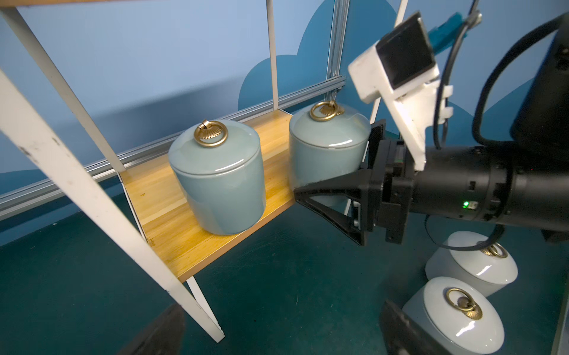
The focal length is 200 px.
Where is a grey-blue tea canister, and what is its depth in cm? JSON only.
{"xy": [214, 154], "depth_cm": 14.2}
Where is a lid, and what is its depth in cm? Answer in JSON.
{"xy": [477, 334], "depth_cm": 19.9}
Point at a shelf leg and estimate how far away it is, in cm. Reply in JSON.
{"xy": [119, 230], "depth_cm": 11.4}
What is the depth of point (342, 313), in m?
0.287
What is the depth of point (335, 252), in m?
0.350
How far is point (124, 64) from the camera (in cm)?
39.6
